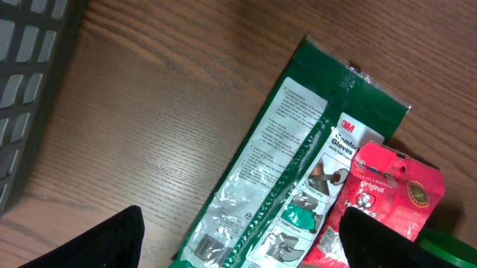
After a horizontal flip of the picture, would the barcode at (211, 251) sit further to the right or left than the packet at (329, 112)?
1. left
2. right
2. right
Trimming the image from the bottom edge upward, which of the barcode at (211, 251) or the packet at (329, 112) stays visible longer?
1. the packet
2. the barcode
1. the packet
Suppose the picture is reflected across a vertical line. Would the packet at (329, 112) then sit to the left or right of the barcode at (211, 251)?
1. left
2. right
1. left
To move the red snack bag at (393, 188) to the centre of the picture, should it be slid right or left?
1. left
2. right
1. left
